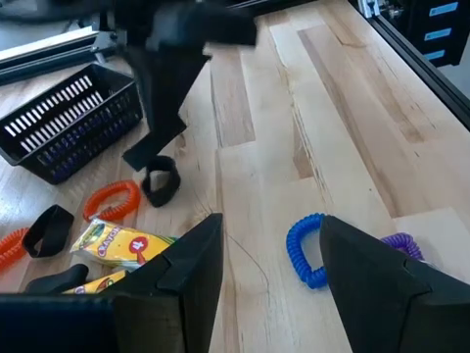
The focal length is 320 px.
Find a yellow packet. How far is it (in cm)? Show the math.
Pixel: (117, 245)
Edges: (117, 265), (127, 228)
Apparent span = sqrt((127 - 117)^2 + (265 - 228)^2) = 38 px
True span: about 3.0 cm
Depth = focal length * true span / apparent span = 320 * 3.0 / 38 = 25.3 cm
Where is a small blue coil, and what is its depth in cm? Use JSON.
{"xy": [309, 225], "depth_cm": 23.9}
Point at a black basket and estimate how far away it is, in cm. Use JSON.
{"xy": [57, 137], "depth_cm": 31.6}
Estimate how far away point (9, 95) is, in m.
0.537
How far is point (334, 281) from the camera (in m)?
0.094
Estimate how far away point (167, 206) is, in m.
0.292
